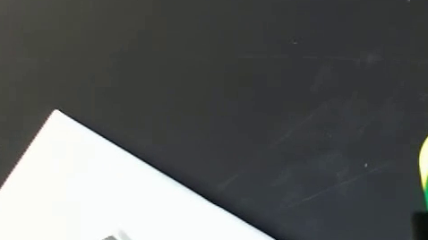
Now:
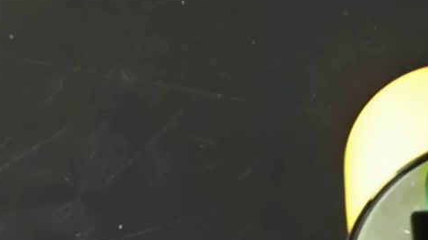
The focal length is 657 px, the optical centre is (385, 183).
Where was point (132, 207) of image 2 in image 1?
[374, 149]
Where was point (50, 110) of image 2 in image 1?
[319, 89]
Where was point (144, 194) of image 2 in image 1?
[382, 139]
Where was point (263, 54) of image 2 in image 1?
out of view
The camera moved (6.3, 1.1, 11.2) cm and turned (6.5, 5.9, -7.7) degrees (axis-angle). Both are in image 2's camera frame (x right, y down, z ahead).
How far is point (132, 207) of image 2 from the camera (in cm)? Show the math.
Same point in image 1: (374, 149)
Lens distortion: small
Corrected for the turn = (374, 149) rotated by (-6.5, -5.9, 7.7) degrees = (306, 218)
Shift in x = 306 - 132 = 174 px
Pixels from centre = 306 - 385 = -79 px
Depth = (focal length * move right - pixels from centre * move ahead) / shift = (657 * 6.3 - (-79) * 11.2) / 174 = (4139.1 - (-884.8)) / 174 = 5023.9 / 174 = 28.9 cm
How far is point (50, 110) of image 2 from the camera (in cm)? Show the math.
Same point in image 1: (319, 89)
Lens distortion: small
Corrected for the turn = (319, 89) rotated by (-6.5, -5.9, 7.7) degrees = (259, 151)
Shift in x = 259 - 50 = 209 px
Pixels from centre = 259 - 385 = -126 px
Depth = (focal length * move right - pixels from centre * move ahead) / shift = (657 * 6.3 - (-126) * 11.2) / 209 = (4139.1 - (-1411.2)) / 209 = 5550.3 / 209 = 26.6 cm
